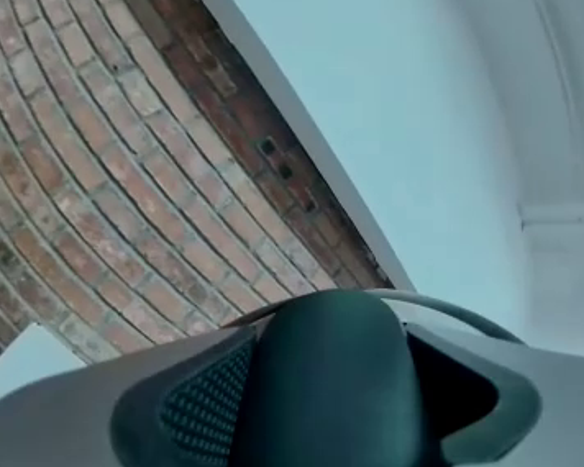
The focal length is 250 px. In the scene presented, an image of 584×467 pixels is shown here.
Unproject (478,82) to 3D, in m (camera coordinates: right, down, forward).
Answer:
(1.059, -0.861, 1.028)

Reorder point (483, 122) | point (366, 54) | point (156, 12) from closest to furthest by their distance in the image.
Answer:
point (156, 12) < point (366, 54) < point (483, 122)

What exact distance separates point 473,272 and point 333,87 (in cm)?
111.2

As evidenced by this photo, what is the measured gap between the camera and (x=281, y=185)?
63.6 centimetres

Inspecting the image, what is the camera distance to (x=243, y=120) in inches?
22.22

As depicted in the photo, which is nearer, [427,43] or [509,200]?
[427,43]

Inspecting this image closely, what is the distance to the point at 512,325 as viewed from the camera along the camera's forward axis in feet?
5.79

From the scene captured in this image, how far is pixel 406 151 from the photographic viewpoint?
27.02 inches

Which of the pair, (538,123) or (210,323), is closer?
(210,323)

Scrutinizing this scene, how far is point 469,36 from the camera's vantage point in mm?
1011

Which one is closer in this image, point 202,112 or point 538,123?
point 202,112

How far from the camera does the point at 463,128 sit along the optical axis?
2.977 ft

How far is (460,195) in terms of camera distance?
90.4 cm

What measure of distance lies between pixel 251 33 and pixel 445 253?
0.96 meters

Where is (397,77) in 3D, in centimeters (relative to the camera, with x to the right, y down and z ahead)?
(32.9, -49.7, 65.1)

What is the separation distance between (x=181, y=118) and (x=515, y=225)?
2244 mm

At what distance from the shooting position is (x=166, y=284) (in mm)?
514

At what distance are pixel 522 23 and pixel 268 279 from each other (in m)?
1.94

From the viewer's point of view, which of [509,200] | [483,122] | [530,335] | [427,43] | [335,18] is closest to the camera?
[335,18]

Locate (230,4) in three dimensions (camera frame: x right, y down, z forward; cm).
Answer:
(-14.7, -47.7, 39.6)

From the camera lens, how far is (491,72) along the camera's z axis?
113.2 cm

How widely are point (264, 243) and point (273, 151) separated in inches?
9.24

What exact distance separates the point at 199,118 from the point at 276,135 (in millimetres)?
197
